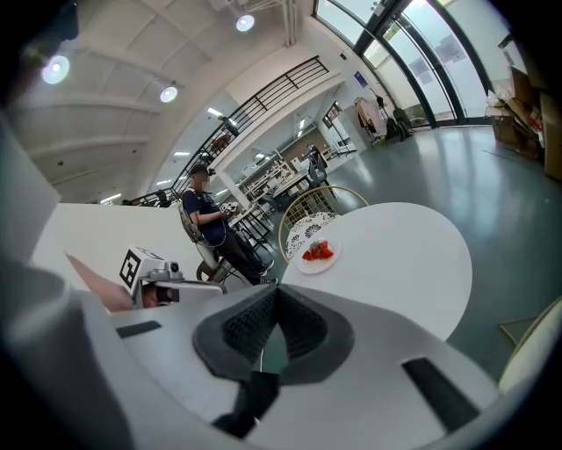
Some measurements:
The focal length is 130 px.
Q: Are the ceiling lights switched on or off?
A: The ceiling lights are switched on.
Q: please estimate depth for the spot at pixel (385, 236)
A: 0.30 m
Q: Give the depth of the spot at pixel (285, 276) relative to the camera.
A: 0.44 m
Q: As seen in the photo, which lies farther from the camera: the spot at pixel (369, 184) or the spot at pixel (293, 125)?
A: the spot at pixel (293, 125)
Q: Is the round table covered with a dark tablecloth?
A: No, it's bare white.
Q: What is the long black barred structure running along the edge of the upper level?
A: It is a metal railing.
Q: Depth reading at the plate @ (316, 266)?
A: 0.37 m
